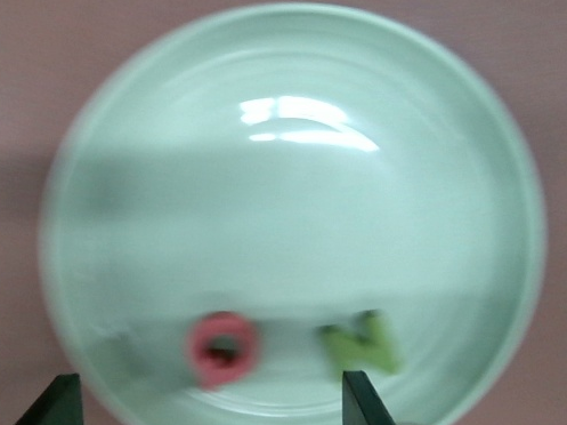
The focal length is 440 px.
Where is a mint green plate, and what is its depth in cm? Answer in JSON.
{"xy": [296, 166], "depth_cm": 19.1}
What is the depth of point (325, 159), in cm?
19.0
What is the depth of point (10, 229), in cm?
20.2
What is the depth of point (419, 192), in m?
0.191
